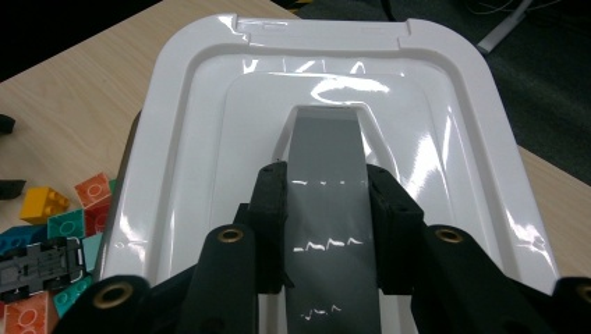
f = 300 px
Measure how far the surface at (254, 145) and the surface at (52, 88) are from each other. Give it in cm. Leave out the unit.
40.2

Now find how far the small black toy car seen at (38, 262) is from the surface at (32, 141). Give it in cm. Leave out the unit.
17.6

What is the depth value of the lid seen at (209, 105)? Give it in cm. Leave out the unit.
15.7

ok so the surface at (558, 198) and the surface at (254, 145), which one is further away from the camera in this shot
surface at (558, 198)

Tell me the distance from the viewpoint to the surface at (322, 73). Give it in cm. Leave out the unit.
16.5

